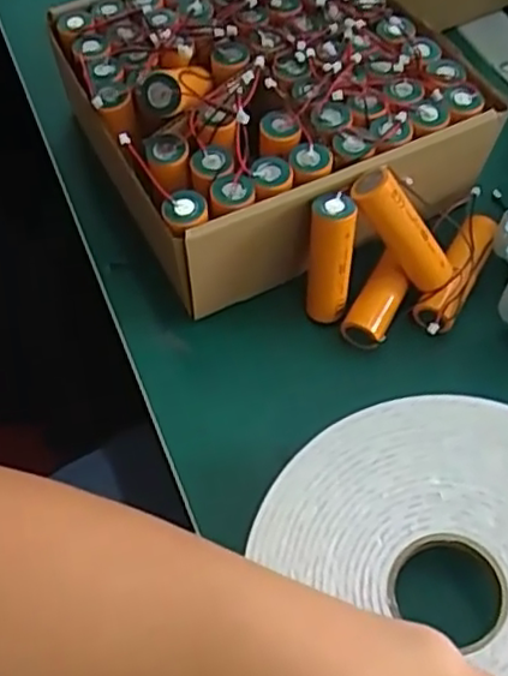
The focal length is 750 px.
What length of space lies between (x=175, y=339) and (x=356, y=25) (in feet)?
0.645

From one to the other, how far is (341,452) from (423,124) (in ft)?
0.560

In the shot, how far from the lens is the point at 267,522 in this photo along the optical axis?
0.325 m

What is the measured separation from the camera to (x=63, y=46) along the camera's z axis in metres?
0.427

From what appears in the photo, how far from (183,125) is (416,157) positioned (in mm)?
117

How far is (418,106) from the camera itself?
384 millimetres

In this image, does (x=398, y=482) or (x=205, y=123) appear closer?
(x=398, y=482)

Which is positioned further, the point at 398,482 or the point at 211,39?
the point at 211,39

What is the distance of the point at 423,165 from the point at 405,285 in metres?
0.063

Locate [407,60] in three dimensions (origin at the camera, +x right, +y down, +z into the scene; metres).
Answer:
(0.081, -0.146, 0.399)

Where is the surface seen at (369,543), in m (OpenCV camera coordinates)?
(0.048, 0.086, 0.319)

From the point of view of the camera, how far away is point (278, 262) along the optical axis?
402mm

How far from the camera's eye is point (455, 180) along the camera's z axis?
1.336 ft

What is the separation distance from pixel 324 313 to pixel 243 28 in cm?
16.5

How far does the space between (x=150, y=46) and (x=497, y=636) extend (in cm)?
33.2

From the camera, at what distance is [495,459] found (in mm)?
321

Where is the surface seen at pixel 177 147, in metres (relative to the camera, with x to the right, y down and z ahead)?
(-0.039, -0.096, 0.376)

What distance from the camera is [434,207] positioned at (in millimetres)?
416

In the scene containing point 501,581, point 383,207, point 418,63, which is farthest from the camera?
point 418,63

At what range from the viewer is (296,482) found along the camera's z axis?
13.12 inches

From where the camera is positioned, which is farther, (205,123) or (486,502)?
(205,123)

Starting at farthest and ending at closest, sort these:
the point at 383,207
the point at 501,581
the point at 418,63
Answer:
the point at 418,63
the point at 383,207
the point at 501,581

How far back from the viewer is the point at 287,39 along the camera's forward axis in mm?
410
